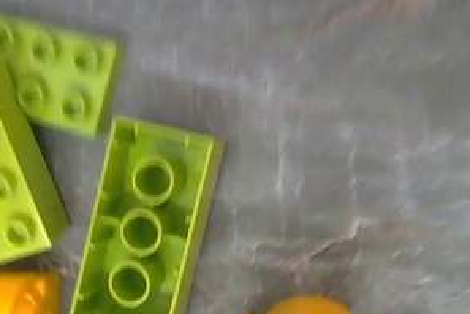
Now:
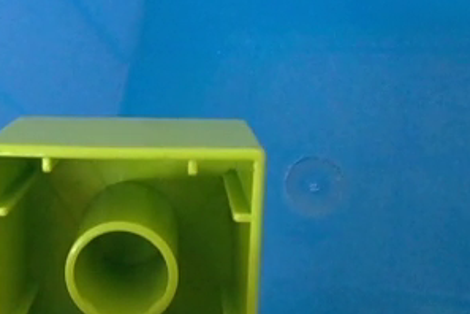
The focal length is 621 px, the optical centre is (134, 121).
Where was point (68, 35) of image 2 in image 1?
out of view
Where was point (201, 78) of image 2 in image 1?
out of view
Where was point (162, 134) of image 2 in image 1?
out of view
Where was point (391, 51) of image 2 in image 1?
out of view
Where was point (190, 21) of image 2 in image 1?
out of view
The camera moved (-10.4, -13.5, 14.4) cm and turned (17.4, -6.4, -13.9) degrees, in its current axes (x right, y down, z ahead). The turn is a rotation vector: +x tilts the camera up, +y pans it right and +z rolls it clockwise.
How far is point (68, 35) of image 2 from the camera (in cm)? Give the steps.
Same point in image 1: out of view, so can't triangulate
Depth by eye ≈ 16.8 cm
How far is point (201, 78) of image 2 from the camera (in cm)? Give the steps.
Same point in image 1: out of view, so can't triangulate
Depth by eye ≈ 19.4 cm
